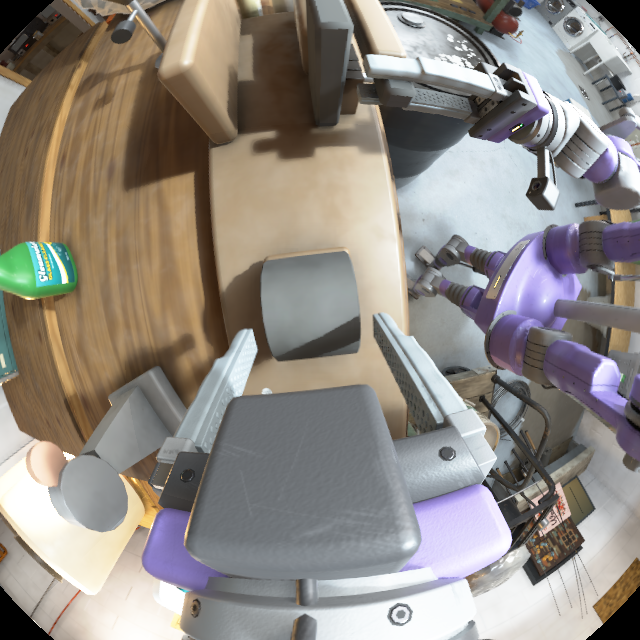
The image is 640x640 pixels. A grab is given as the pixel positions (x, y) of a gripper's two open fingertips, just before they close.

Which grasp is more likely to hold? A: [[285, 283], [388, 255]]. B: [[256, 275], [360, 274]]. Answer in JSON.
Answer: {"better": "B", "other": "finger_hits_object"}

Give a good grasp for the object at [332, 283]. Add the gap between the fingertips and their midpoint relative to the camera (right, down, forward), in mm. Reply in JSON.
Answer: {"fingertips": [[258, 314], [365, 301]], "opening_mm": 90, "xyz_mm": [-7, -10, 204]}

